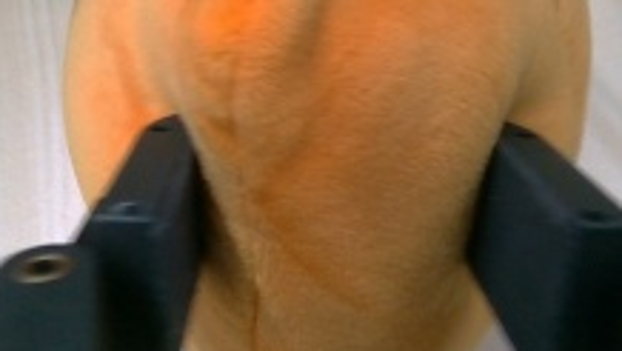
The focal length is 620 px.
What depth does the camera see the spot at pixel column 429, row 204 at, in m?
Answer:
0.084 m.
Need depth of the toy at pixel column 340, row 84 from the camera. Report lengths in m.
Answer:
0.074 m.
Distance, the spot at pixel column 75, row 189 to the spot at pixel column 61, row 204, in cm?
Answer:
0.6 cm.
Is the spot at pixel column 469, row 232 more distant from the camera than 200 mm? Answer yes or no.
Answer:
No.
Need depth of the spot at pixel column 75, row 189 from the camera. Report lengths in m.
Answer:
0.193 m.
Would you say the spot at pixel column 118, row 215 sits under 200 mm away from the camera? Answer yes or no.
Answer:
Yes.
